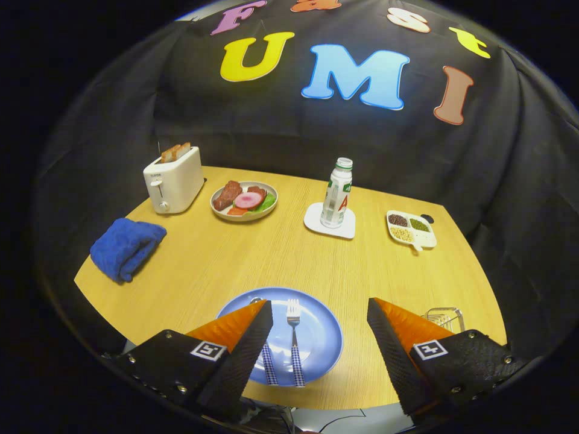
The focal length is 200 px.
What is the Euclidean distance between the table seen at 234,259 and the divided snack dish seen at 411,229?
479 mm
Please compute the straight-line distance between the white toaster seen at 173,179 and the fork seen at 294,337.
Estimated: 472 mm.
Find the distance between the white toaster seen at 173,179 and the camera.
It's 432 mm away.
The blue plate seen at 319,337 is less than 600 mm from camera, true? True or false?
true
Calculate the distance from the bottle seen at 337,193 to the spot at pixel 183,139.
Somewhere around 756 mm.
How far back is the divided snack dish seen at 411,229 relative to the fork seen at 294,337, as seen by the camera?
248 mm behind.
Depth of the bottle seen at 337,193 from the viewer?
I'd estimate 432 mm.
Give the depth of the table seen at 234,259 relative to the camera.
Roughly 385 mm.
